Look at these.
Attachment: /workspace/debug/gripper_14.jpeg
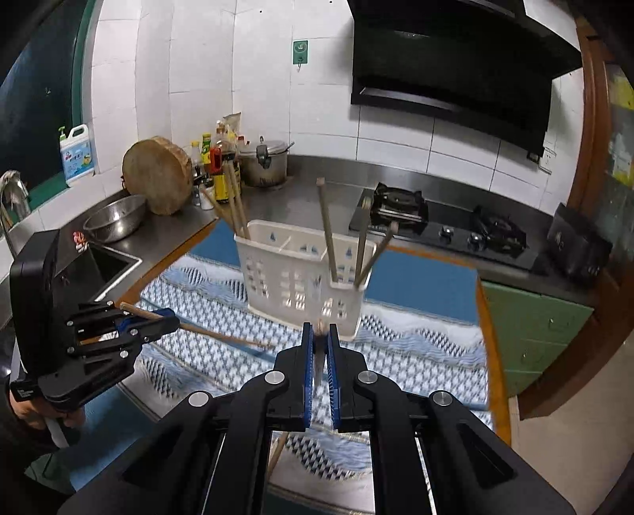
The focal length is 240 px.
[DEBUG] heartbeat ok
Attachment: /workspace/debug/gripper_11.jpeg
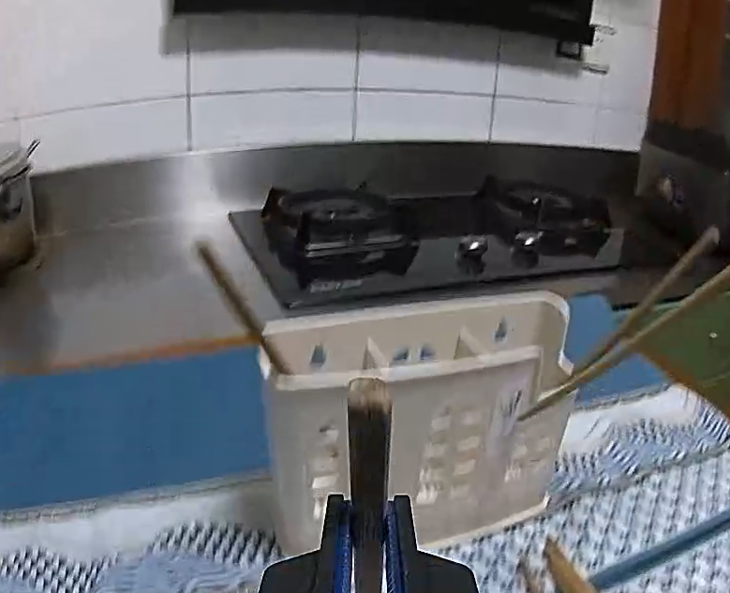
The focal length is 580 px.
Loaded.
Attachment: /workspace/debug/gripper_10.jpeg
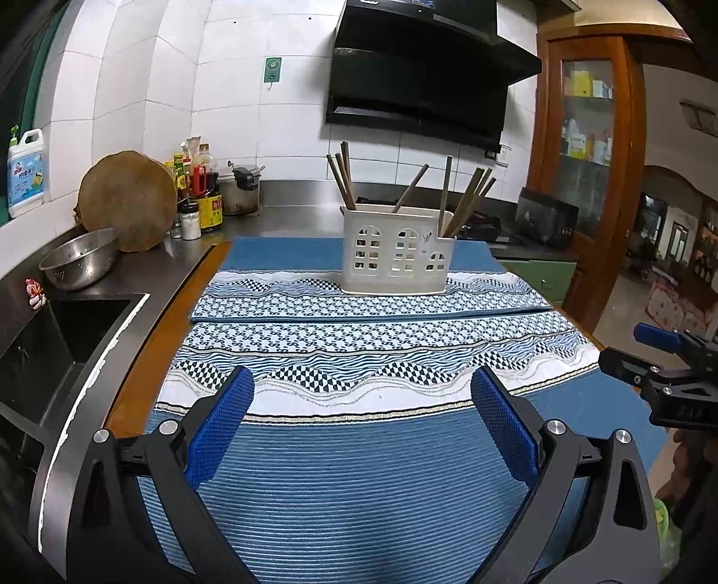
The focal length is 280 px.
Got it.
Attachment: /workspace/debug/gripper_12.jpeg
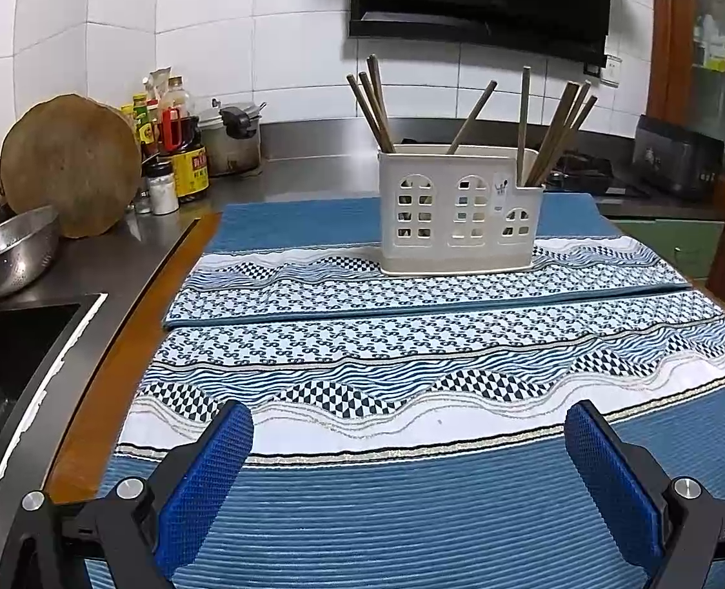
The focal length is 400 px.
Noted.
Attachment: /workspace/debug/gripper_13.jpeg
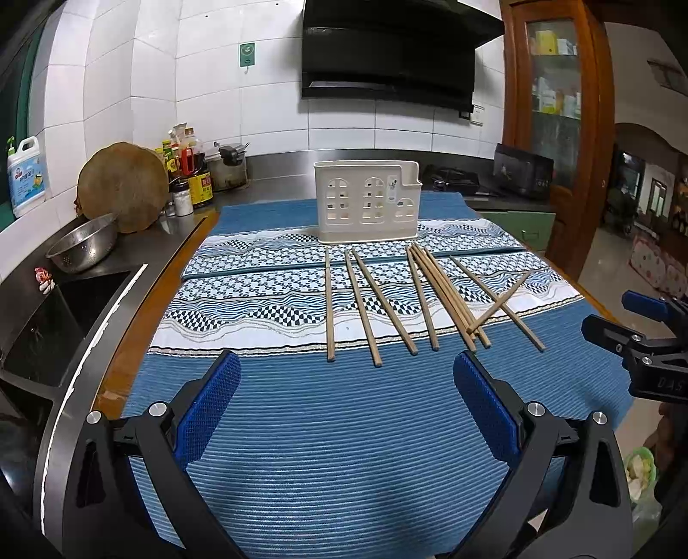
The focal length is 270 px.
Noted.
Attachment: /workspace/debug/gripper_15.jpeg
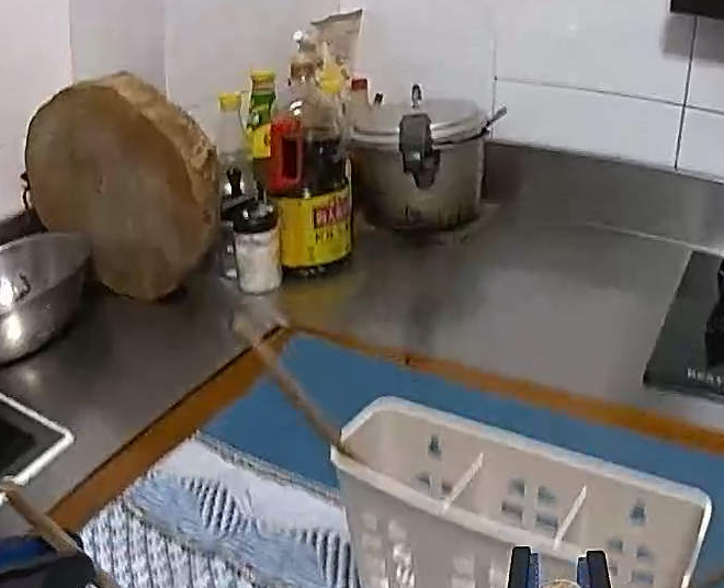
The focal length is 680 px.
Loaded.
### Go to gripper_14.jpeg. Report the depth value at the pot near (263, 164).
About 82.6 centimeters from the camera.

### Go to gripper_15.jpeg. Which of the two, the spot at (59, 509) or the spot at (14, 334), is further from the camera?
The spot at (14, 334), it's more distant.

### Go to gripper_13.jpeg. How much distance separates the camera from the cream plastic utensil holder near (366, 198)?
44.5 centimeters from the camera.

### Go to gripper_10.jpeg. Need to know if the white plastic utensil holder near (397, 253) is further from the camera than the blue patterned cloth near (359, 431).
yes

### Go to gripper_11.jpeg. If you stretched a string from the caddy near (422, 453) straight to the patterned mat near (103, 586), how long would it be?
It's about 21.7 centimeters.

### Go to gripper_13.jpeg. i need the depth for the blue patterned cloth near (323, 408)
It's roughly 21.7 centimeters from the lens.

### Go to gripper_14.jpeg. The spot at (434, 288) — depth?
The camera is 45.9 centimeters from the spot at (434, 288).

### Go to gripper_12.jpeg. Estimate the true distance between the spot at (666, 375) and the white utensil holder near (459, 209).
Estimated: 28.3 centimeters.

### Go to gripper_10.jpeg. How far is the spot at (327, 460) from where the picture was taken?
The spot at (327, 460) sits about 21.4 centimeters away.

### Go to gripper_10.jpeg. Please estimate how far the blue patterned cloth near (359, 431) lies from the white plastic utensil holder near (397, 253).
My estimate is 29.3 centimeters.

